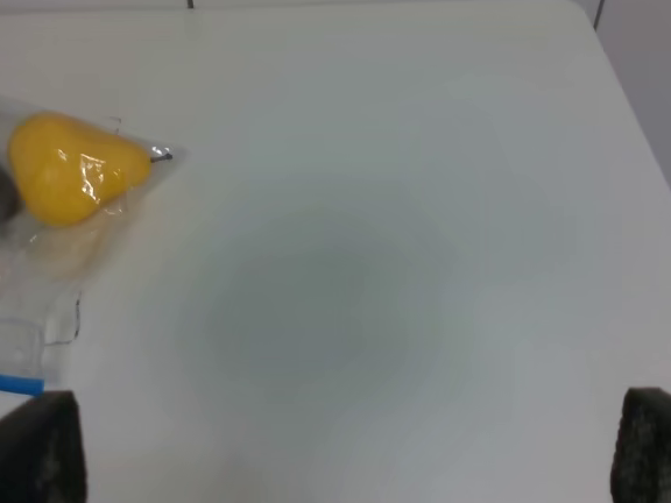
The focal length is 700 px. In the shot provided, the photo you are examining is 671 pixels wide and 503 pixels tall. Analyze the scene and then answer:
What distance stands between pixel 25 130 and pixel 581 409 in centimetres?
41.6

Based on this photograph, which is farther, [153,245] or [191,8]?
[191,8]

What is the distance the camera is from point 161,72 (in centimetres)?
65.8

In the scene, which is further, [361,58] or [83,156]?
[361,58]

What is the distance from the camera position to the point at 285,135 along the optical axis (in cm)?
59.1

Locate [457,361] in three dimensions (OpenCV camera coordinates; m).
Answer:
(0.075, 0.068, 0.436)

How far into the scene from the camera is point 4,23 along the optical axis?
723mm

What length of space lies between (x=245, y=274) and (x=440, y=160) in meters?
0.189

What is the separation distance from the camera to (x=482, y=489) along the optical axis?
381 millimetres

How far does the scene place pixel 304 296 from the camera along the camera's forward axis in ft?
1.551

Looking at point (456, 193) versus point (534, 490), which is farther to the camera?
point (456, 193)

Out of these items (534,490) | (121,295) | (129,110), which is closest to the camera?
(534,490)

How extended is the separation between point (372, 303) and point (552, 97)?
27.9cm

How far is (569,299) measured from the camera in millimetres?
468

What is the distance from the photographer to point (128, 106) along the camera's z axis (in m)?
0.622

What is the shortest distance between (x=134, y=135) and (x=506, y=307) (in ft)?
1.109

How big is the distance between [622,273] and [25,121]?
0.435m

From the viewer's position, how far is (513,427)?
406 millimetres

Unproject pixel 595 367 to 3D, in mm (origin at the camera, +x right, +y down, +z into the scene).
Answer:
(158, 71, 432)

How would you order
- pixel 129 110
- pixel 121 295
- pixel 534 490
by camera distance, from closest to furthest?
1. pixel 534 490
2. pixel 121 295
3. pixel 129 110

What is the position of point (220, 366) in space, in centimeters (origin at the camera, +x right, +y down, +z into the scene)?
(-7.2, 7.2, 43.7)

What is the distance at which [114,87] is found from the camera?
642 mm

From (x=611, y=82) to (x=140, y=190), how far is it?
1.370 feet
